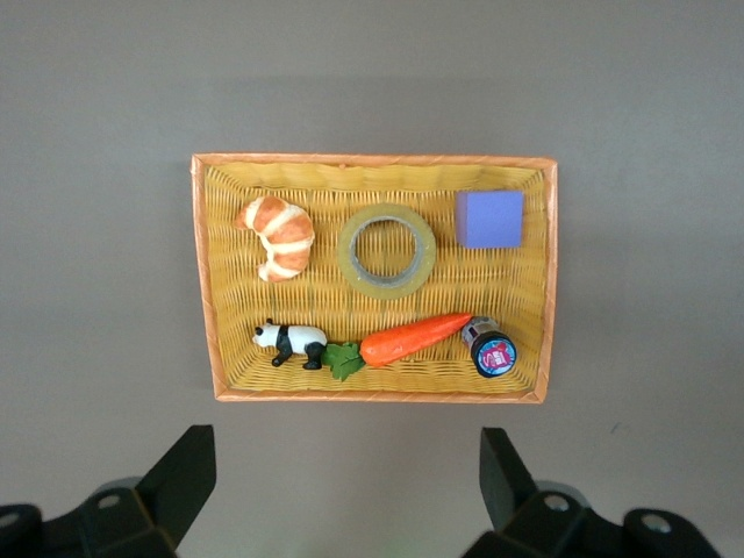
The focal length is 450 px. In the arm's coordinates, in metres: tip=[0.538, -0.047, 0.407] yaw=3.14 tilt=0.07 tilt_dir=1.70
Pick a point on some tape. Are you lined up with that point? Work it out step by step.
Tape: at (373, 285)
Spot straight below the gripper: (363, 288)
Error right in the image: about 0.011 m
Error up in the image: about 0.004 m
Image right, in the arm's axes = (cos(yaw), sin(yaw)) = (cos(3.14), sin(3.14)) = (-1.000, 0.002)
Image up, in the arm's axes = (-sin(yaw), cos(yaw)) = (-0.002, -1.000)
Move = error right * image right + error up * image up = 0.011 * (-1.000, 0.002) + 0.004 * (-0.002, -1.000) = (-0.011, -0.004) m
Target = tip + move = (0.538, -0.047) + (-0.011, -0.004) = (0.527, -0.051) m
Distance to move = sqrt((-0.011)^2 + (-0.004)^2) = 0.012 m
Lined up (within 0.02 m)? 0.012 < 0.02, so yes
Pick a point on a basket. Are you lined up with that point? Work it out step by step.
Basket: at (505, 284)
Spot straight below the gripper: (363, 288)
Error right in the image: about 0.176 m
Error up in the image: about -0.007 m
Image right, in the arm's axes = (cos(yaw), sin(yaw)) = (cos(3.14), sin(3.14)) = (-1.000, 0.002)
Image up, in the arm's axes = (-sin(yaw), cos(yaw)) = (-0.002, -1.000)
Move = error right * image right + error up * image up = 0.176 * (-1.000, 0.002) + (-0.007) * (-0.002, -1.000) = (-0.176, 0.007) m
Target = tip + move = (0.538, -0.047) + (-0.176, 0.007) = (0.362, -0.040) m
Distance to move = sqrt((-0.176)^2 + 0.007^2) = 0.176 m
Lined up (within 0.02 m)? 0.176 >= 0.02, so no
